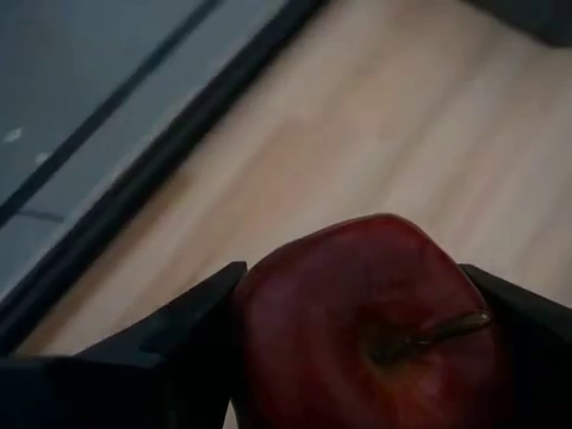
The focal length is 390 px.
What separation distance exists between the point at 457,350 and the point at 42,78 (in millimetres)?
1845

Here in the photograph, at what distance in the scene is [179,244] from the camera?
262 millimetres

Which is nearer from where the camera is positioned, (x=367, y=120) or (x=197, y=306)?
(x=197, y=306)

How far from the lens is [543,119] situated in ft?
0.771

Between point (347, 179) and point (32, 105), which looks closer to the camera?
point (347, 179)

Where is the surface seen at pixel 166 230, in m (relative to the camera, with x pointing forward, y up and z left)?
(0.268, -0.011, 0.080)

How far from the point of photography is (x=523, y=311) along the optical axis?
0.072 meters

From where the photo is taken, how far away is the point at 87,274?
0.270 m

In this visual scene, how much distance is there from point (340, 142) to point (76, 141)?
55.89 inches

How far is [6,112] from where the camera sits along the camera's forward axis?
1.534 meters

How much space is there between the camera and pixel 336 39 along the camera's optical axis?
0.958 ft

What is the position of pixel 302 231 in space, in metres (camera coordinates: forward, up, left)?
(0.247, -0.011, -0.011)

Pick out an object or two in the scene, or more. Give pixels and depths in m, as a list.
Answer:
- dark red apple (375, 316): 0.073 m

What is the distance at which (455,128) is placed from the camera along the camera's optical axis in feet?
0.810

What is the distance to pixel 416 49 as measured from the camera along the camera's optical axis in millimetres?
274

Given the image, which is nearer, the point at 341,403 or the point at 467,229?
the point at 341,403

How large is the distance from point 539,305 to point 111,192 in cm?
25.7

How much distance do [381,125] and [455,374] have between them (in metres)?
0.213
